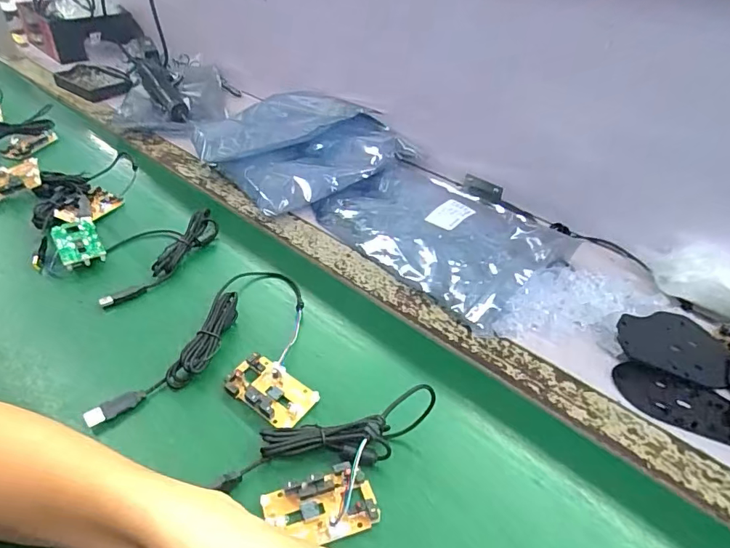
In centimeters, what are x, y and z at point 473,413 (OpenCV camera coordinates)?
(9.3, 12.0, 40.4)

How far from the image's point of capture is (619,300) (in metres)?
0.509

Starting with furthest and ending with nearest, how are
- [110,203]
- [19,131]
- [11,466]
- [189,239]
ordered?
1. [19,131]
2. [110,203]
3. [189,239]
4. [11,466]

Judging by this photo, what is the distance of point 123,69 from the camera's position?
1.068m

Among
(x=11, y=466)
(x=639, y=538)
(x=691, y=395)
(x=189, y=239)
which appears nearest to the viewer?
(x=11, y=466)

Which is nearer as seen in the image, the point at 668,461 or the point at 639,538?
the point at 639,538

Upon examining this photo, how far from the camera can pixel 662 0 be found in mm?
569

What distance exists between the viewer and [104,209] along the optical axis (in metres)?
0.585

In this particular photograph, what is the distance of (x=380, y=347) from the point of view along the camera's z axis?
45.3 centimetres

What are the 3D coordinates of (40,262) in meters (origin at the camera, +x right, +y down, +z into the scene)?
(-0.374, -0.014, 0.501)

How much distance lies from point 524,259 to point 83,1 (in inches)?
48.95

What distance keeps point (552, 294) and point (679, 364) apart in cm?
12.6

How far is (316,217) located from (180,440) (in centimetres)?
33.6

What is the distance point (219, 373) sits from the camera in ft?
1.331

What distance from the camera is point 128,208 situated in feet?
2.012

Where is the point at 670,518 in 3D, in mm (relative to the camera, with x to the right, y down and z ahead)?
(221, 178, 352)

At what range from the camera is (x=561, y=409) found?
416 mm

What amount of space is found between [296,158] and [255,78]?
0.864 m

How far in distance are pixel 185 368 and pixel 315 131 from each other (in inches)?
17.83

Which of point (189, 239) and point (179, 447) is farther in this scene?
point (189, 239)

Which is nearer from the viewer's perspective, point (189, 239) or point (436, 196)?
point (189, 239)

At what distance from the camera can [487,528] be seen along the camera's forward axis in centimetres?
33.9

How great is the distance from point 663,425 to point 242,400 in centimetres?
36.2
